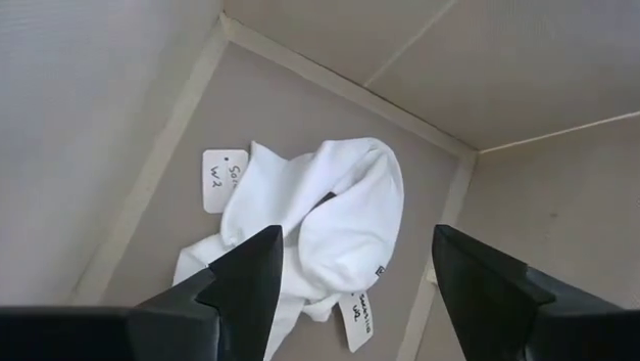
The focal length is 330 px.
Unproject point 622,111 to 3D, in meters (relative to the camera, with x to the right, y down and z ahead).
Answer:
(0.203, -0.046, 0.218)

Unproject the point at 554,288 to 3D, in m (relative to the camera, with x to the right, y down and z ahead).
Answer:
(0.046, 0.021, 0.063)

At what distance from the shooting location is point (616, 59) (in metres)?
0.190

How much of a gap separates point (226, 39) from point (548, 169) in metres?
0.282

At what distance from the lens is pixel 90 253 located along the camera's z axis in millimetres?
224

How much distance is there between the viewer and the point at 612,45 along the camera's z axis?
7.26 inches

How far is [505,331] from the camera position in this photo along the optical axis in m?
0.067

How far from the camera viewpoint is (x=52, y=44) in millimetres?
108

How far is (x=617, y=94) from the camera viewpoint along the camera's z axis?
0.209 metres

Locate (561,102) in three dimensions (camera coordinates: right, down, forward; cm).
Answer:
(17.3, -5.6, 23.3)

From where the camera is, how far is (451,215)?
12.54 inches

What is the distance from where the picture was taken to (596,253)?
19.0 centimetres

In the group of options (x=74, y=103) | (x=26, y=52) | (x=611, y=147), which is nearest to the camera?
(x=26, y=52)

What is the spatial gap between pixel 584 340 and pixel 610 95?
0.235m

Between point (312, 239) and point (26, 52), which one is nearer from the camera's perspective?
point (26, 52)

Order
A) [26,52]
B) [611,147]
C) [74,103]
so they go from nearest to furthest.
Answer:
1. [26,52]
2. [74,103]
3. [611,147]

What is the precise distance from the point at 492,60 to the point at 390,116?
4.18 inches

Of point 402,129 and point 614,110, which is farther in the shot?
point 402,129

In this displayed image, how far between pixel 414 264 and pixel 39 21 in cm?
29.7

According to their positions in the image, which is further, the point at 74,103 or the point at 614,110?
the point at 614,110

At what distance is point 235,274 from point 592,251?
219mm

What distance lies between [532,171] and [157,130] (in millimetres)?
296

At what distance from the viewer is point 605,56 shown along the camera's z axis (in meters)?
0.191
